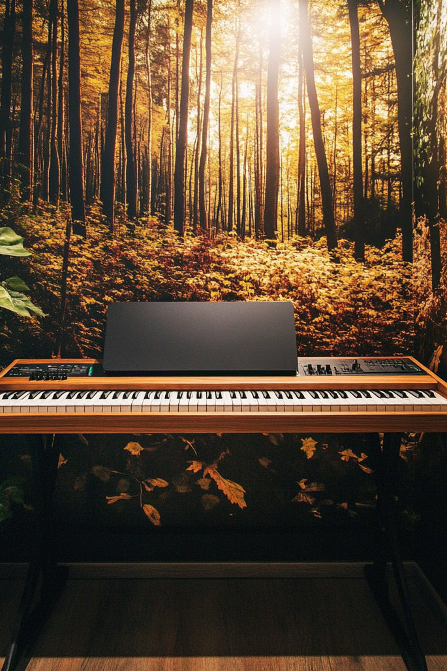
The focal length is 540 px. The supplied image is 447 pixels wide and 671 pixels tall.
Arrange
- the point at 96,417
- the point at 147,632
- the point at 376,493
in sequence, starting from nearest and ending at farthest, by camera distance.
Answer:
1. the point at 96,417
2. the point at 147,632
3. the point at 376,493

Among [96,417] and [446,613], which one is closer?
[96,417]

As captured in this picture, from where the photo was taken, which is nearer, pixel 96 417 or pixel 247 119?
pixel 96 417

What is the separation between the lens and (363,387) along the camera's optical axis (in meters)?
2.06

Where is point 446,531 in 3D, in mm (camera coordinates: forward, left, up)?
(2267, -892, -785)

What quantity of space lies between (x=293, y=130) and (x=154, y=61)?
701 millimetres

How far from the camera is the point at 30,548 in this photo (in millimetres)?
2505

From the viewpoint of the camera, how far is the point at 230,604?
234 centimetres

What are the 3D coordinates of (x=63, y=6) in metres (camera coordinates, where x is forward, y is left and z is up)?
(2.29, 0.71, 1.47)

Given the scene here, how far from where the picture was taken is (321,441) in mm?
2513

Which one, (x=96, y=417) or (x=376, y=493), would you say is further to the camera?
(x=376, y=493)

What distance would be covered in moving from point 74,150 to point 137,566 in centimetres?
191

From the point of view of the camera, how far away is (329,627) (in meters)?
2.21

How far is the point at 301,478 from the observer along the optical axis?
2.52 metres

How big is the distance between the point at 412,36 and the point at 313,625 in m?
2.53

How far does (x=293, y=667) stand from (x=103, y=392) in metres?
1.19

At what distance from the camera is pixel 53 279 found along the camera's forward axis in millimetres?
2409

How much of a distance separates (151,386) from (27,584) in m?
0.87

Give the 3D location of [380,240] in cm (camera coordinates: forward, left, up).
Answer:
(246, -71, 43)

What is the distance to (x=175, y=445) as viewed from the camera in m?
2.47

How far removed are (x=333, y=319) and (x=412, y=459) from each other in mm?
749

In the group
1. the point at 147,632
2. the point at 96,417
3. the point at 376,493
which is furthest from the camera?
the point at 376,493

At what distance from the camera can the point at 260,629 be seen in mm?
2194
